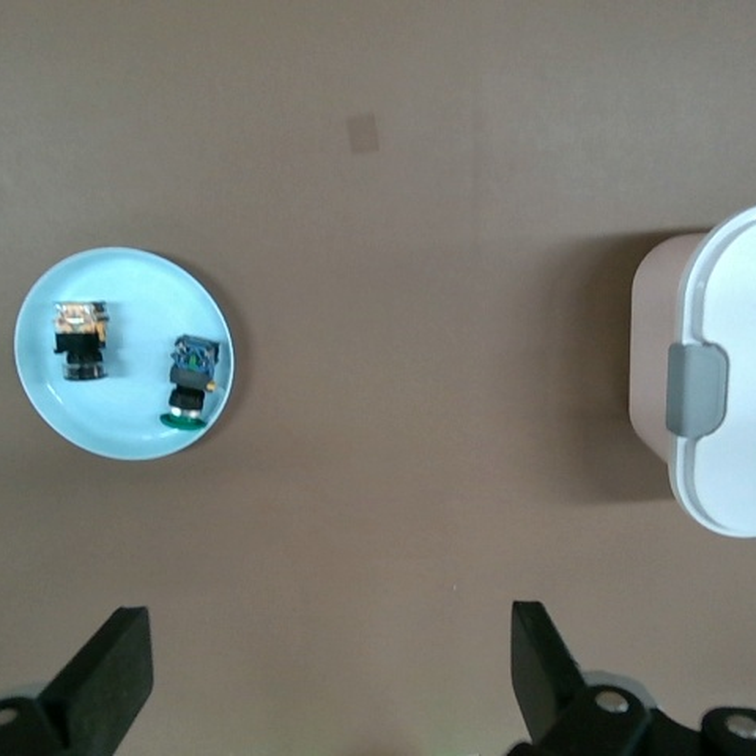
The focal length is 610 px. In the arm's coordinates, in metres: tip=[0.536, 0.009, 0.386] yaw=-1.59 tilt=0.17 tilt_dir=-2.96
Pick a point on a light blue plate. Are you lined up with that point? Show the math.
Light blue plate: pixel (156, 303)
Going straight down, the gripper lands at: (345, 341)
Error right in the image ≈ -0.164 m
Error up in the image ≈ 0.040 m
Image right, in the arm's axes = (cos(yaw), sin(yaw)) = (cos(-1.59), sin(-1.59)) = (-0.019, -1.000)
Image up, in the arm's axes = (-sin(yaw), cos(yaw)) = (1.000, -0.019)
Move = error right × image right + error up × image up = -0.164 × (-0.019, -1.000) + 0.040 × (1.000, -0.019) = (0.043, 0.163) m
Goal = tip + move = (0.536, 0.009) + (0.043, 0.163) = (0.579, 0.172) m
Length of the move = √(0.043² + 0.163²) = 0.169 m
Lined up (within 0.02 m)? 0.169 ≥ 0.02, so no
